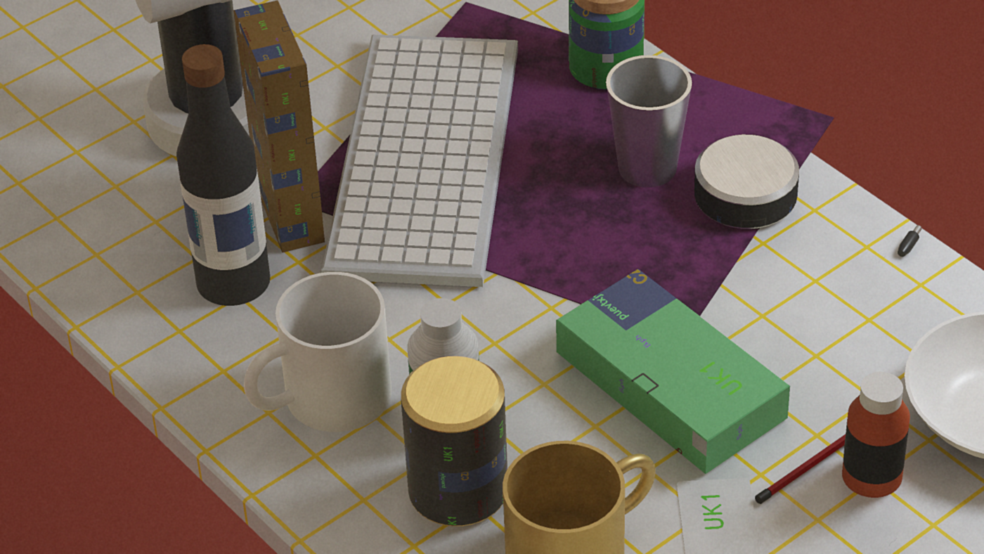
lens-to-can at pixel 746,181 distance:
207 centimeters
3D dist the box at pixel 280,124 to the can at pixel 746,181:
38 centimeters
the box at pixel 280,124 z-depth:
199 centimeters
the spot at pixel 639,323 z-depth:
196 centimeters
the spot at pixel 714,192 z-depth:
207 centimeters
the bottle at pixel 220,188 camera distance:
195 centimeters
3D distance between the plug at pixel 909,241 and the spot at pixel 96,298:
65 centimeters
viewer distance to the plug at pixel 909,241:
205 centimeters
